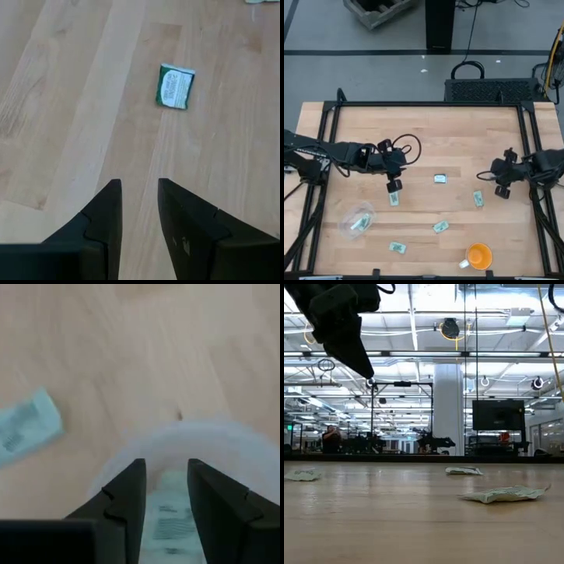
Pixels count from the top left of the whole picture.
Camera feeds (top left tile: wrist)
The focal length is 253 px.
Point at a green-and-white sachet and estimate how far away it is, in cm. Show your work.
Pixel: (175, 85)
Opposite edges: (158, 83), (189, 90)
Size in the image = √((189 − 158)² + (90 − 83)²) = 32 px
True size ≈ 3.6 cm
Distance = focal length × true size / size in the image = 253 × 3.6 / 32 = 28.5 cm
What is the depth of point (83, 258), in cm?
3.7
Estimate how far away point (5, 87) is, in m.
0.305
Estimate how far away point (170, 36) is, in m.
0.302
